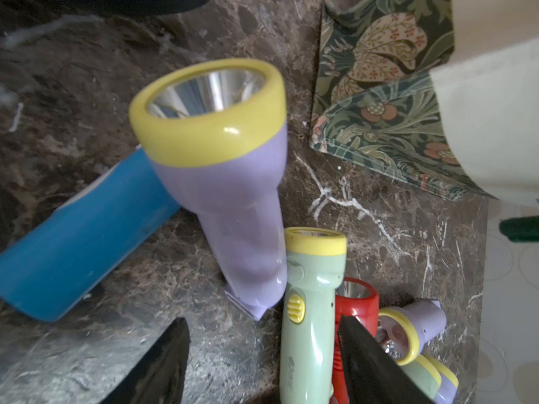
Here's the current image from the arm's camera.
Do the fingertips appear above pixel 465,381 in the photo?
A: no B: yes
B
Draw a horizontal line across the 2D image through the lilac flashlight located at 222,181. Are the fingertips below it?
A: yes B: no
A
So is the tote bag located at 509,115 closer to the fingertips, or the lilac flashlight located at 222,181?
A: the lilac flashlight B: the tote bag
A
